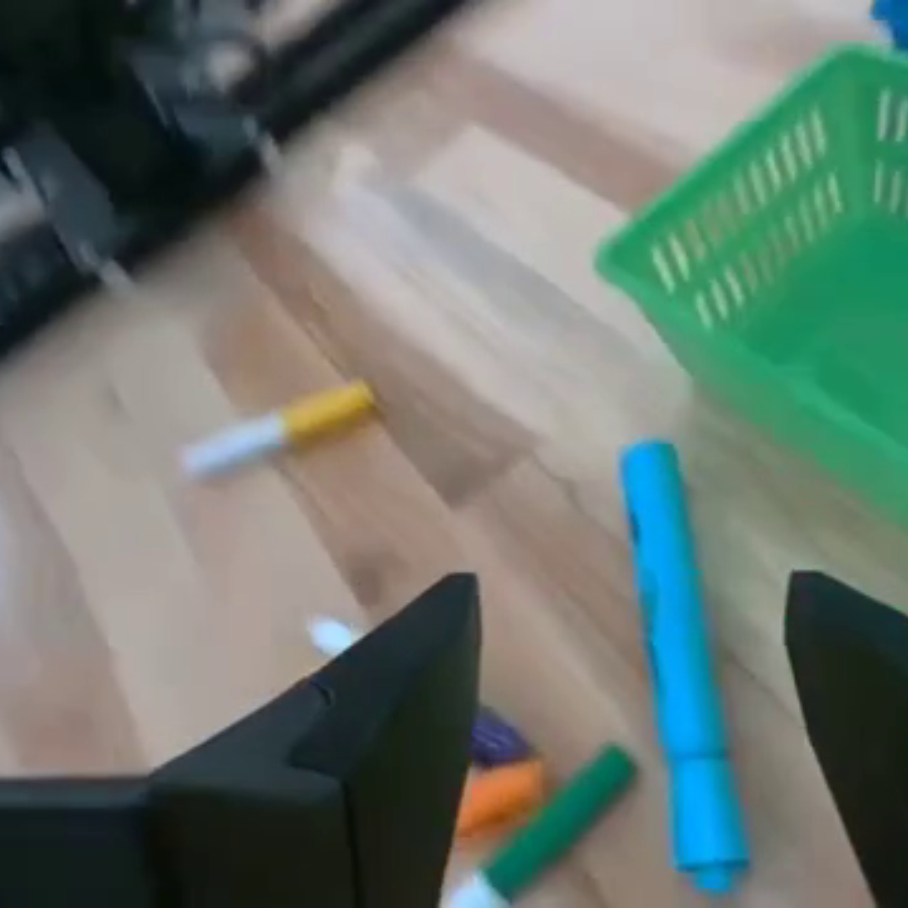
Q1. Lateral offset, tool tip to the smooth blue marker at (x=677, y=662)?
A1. Right: 0.8 inches

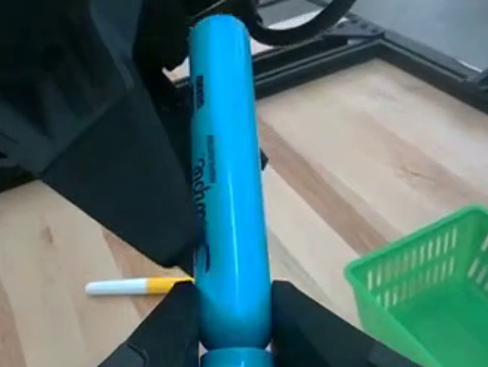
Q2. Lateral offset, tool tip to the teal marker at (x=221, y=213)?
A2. Left: 0.1 inches

